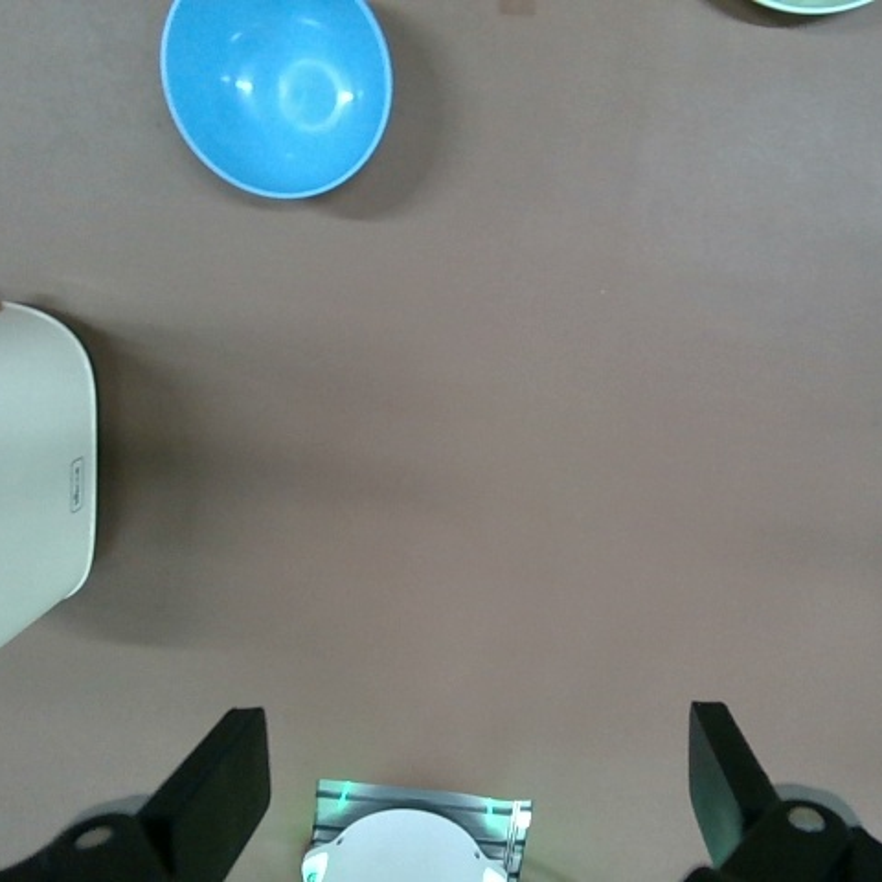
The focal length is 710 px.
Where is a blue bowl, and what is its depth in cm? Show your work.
Location: (274, 83)
Endpoints: (168, 99), (390, 99)
Size in pixels = 390 - 168 = 222 px
Actual size: about 13.3 cm
Depth = focal length * actual size / size in pixels = 710 * 13.3 / 222 = 42.5 cm
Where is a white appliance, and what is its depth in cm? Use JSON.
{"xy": [13, 375], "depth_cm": 43.6}
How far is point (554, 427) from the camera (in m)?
0.544
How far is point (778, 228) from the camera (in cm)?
50.2
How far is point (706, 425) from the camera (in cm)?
54.6
